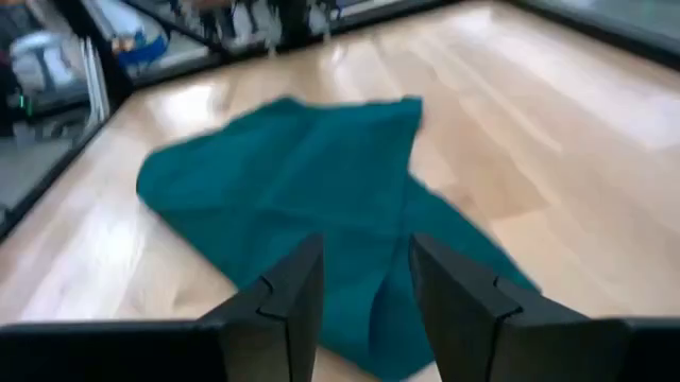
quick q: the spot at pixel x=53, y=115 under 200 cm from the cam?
yes
